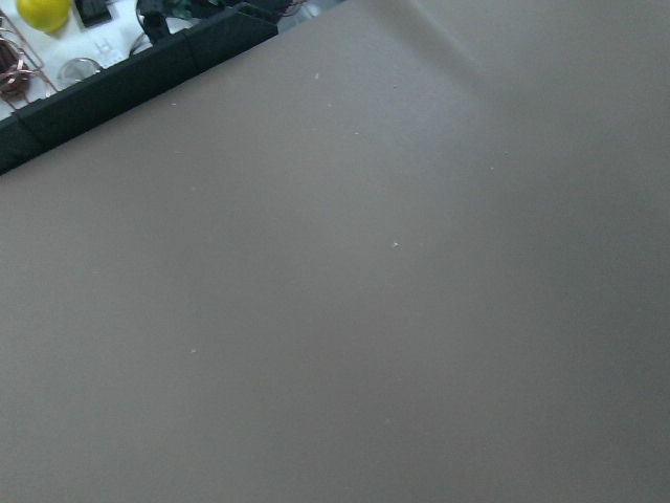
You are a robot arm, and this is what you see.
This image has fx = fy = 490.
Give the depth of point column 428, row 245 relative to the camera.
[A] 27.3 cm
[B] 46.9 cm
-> [B] 46.9 cm
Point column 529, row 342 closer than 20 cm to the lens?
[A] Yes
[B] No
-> [B] No
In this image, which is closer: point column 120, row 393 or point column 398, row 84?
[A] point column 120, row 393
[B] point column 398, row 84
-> [A] point column 120, row 393
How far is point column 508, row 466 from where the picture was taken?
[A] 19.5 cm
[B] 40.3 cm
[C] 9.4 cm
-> [B] 40.3 cm
